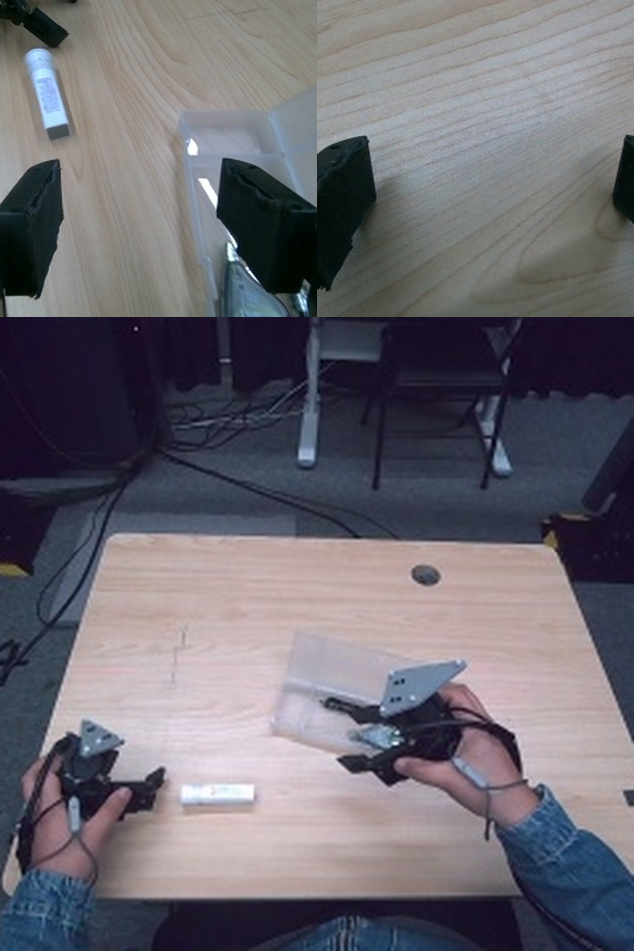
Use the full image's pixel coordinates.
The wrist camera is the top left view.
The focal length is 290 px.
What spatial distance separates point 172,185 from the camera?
0.224 m

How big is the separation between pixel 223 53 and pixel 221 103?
2.84 inches

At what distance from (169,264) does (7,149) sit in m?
0.155

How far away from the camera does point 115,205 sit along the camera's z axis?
209 millimetres

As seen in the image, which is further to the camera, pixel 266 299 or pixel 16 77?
pixel 16 77

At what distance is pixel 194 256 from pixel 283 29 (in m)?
0.284

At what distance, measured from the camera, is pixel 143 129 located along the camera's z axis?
0.816ft

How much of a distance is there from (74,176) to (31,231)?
157 mm

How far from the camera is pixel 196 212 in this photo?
0.215 meters

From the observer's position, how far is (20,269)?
6.5cm

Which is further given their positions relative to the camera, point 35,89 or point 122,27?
point 122,27

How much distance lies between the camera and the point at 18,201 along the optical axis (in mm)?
67

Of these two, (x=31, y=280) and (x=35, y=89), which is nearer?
(x=31, y=280)

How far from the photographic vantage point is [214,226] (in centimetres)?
21.1

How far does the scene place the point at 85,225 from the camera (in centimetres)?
19.8

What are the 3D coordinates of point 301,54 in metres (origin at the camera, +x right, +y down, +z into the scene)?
(0.148, -0.109, 0.326)

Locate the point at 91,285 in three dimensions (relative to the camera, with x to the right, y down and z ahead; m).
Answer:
(-0.043, 0.081, 0.178)
